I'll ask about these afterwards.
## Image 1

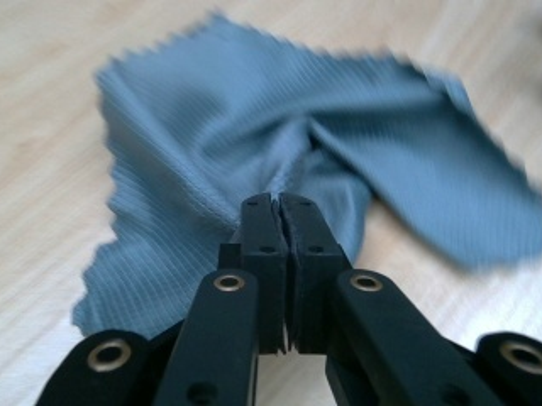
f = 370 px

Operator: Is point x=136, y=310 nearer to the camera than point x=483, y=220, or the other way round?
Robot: The closer one is point x=136, y=310.
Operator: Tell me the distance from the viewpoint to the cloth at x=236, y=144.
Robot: It's about 0.183m away.
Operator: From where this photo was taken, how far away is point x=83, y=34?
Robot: I'd estimate 0.238m.
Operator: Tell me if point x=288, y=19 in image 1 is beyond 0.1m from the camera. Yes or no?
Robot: yes
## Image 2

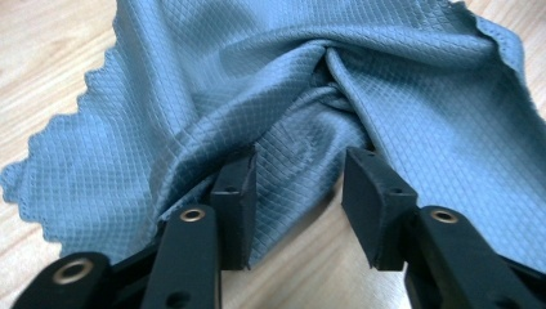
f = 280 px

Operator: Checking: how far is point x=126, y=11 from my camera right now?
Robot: Point x=126, y=11 sits about 0.108m away.
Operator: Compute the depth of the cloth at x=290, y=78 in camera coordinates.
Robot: It's about 0.101m away.
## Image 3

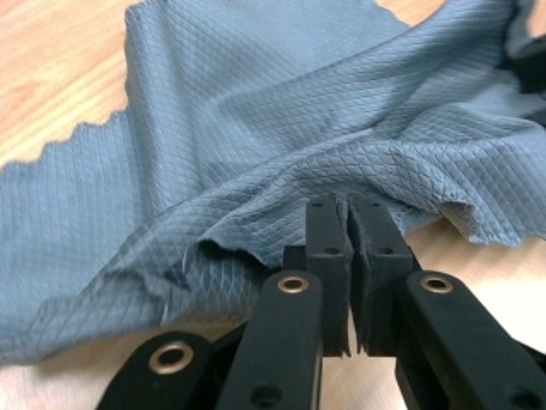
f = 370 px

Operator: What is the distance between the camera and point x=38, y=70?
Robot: Around 0.170m.
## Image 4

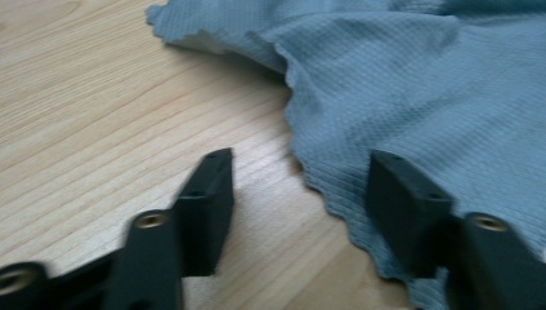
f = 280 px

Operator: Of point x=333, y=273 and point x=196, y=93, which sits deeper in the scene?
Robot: Point x=196, y=93, I'd say.
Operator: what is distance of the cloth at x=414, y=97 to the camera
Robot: The camera is 0.120m from the cloth at x=414, y=97.
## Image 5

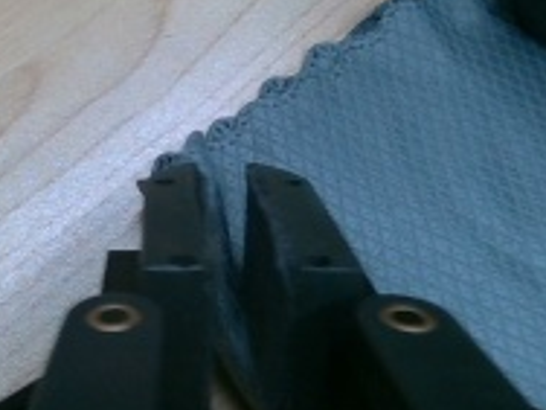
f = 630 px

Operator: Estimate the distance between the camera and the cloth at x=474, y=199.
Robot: Depth: 0.114m.
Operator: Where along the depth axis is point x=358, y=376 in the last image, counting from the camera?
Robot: Somewhere near 0.068m.
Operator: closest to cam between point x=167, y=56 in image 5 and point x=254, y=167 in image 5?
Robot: Point x=254, y=167 in image 5 is closer to the camera.
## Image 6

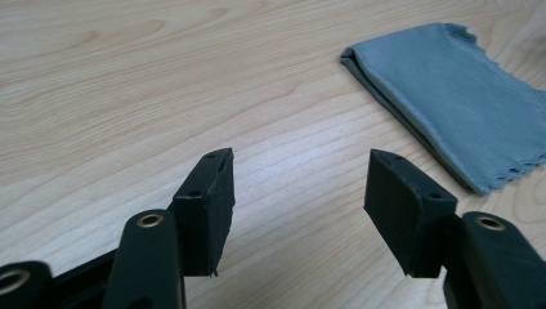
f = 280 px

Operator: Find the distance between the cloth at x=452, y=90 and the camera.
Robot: Approximately 0.197m.
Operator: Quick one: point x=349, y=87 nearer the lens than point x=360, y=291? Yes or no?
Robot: no
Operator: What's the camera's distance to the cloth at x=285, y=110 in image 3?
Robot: 0.140m.
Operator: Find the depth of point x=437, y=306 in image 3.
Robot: Close to 0.061m.
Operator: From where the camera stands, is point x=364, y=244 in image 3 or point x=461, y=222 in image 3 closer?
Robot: It's point x=364, y=244 in image 3.
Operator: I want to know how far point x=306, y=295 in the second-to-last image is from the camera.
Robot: About 0.072m.
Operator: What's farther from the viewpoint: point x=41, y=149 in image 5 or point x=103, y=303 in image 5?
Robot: Point x=41, y=149 in image 5, by depth.
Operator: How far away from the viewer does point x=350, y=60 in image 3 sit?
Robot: 0.134m from the camera.
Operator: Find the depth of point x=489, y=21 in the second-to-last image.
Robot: Close to 0.134m.
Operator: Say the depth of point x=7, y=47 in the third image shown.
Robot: Point x=7, y=47 in the third image shown sits about 0.177m away.
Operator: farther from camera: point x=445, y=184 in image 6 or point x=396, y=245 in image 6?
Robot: The farther one is point x=445, y=184 in image 6.
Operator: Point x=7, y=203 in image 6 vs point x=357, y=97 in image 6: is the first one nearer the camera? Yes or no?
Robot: yes
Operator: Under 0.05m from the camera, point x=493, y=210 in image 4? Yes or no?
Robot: no
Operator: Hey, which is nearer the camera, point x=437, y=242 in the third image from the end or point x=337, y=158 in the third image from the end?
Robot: Point x=437, y=242 in the third image from the end sits closer.
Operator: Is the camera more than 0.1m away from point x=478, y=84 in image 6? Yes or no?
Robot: yes
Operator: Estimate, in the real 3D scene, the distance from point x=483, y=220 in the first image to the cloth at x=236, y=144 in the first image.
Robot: Around 0.119m, point to point.
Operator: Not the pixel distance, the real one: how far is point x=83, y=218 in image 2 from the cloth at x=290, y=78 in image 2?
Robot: About 0.085m.
